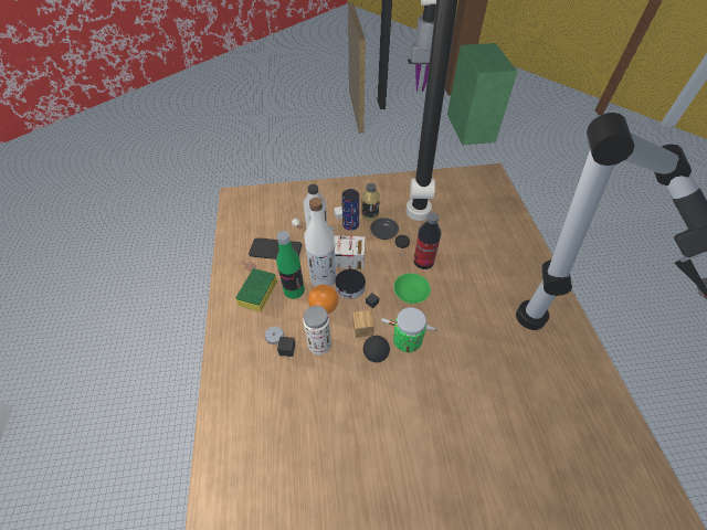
[INFO] the bottle at (319, 246) or the spot at pixel (433, 204) farther away: the spot at pixel (433, 204)
[INFO] range offset the spot at pixel (660, 240) behind the can at (350, 209): 3.5ft
[INFO] 3D distance between the spot at pixel (552, 183) and the can at (350, 209): 6.2ft
[INFO] front-most of the spot at pixel (45, 236), the bowl at (412, 288): the bowl at (412, 288)
